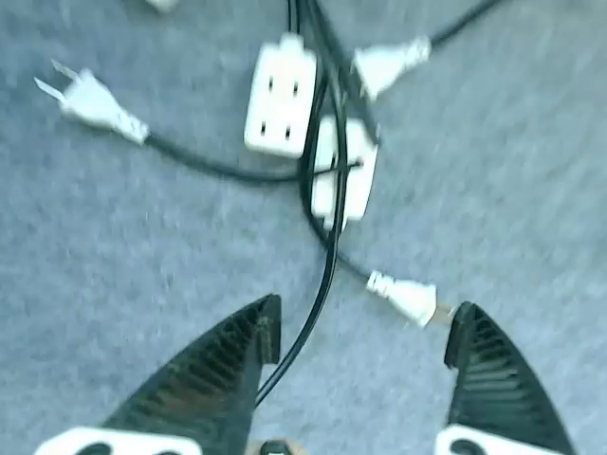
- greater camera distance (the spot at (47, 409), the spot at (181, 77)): the spot at (47, 409)
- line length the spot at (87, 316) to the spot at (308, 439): 15.5 cm
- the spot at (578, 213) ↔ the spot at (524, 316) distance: 6.8 cm
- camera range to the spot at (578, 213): 24.7 cm
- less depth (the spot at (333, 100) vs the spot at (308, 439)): the spot at (333, 100)
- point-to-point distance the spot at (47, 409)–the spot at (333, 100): 25.3 cm
